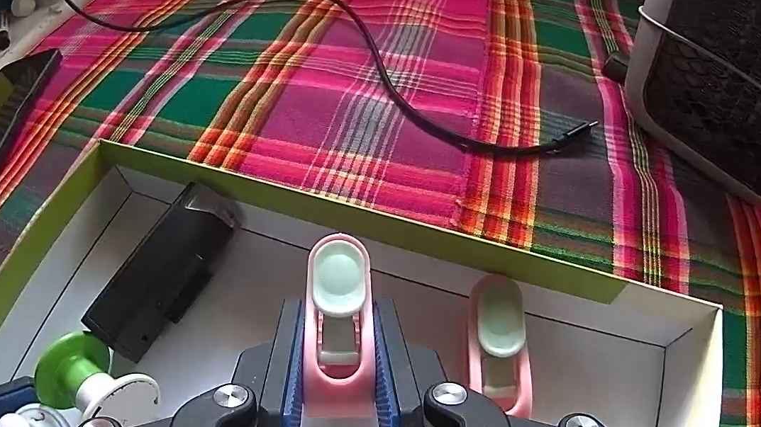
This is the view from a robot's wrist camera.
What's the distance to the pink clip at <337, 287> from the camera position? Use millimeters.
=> 113mm
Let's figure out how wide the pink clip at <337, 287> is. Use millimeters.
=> 18mm
